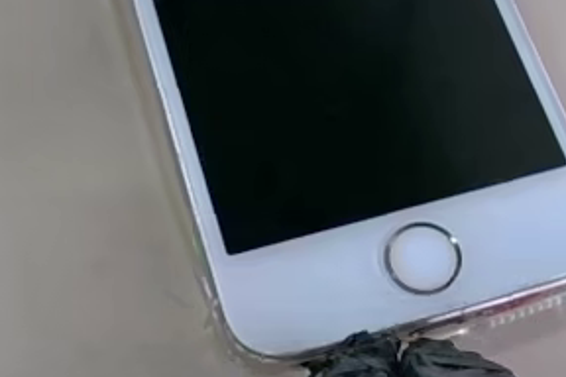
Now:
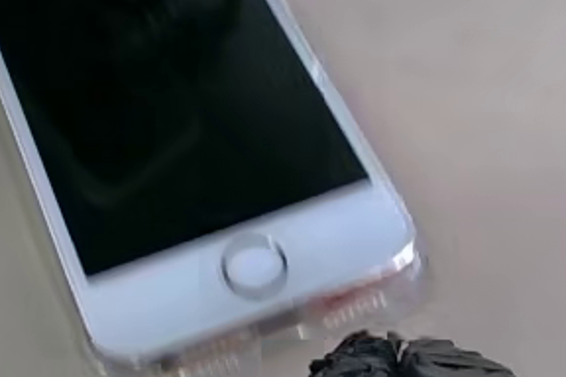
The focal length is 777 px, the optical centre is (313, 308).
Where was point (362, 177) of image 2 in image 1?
[561, 164]
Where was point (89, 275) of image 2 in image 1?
[231, 252]
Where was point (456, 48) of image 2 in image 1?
out of view
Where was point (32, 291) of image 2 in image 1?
[159, 244]
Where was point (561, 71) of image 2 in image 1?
out of view
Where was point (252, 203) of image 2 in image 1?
[426, 179]
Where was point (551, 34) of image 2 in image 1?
out of view
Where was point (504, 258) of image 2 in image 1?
out of view
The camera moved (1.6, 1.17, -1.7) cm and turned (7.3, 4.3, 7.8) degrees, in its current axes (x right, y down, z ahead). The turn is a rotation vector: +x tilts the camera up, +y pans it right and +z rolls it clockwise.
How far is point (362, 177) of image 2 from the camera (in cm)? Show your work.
In image 1: (561, 164)
Lens distortion: small
With the camera's turn undone = (561, 164) rotated by (-7.3, -4.3, -7.8) degrees = (480, 239)
Disparity in x = 480 − 362 = 118 px
Pixels from centre = 480 − 313 = 167 px
Depth = (focal length × move right − pixels from centre × move ahead) / disparity = (777 × 1.6 − 167 × (-1.7)) / 118 = (1243.2 − (-283.9)) / 118 = 1527.1 / 118 = 12.9 cm
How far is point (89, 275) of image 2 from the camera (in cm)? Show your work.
In image 1: (231, 252)
Lens distortion: small
With the camera's turn undone = (231, 252) rotated by (-7.3, -4.3, -7.8) degrees = (171, 367)
Disparity in y = 367 − 275 = 92 px
Pixels from centre = 367 − 308 = 59 px
Depth = (focal length × move down − pixels from centre × move ahead) / disparity = (777 × 1.17 − 59 × (-1.7)) / 92 = (909.09 − (-100.3)) / 92 = 1009.39 / 92 = 11.0 cm
